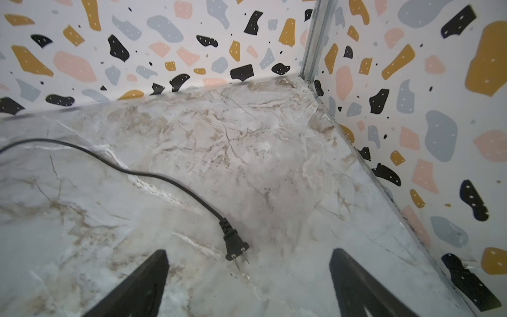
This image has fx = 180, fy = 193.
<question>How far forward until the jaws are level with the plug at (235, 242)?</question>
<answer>That'd be 8.2 cm.</answer>
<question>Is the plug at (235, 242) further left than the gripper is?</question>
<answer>yes</answer>
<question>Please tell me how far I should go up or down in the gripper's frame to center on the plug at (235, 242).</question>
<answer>It's 8.9 cm down in the gripper's frame.</answer>
